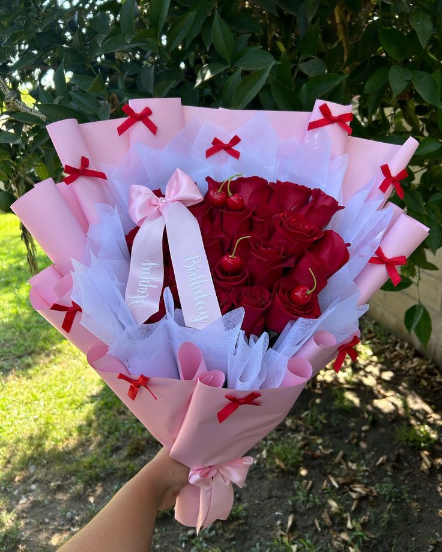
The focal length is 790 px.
Seen from the camera, the pink satin bow near column 179, row 251 lies at a depth of 94 centimeters.
Straight-line distance, the bouquet near column 216, row 266 to the cherry near column 233, row 260: 3 centimeters.
The vector from the red satin bow near column 331, row 119 to the pink satin bow near column 179, row 251 has a length of 26 centimeters.
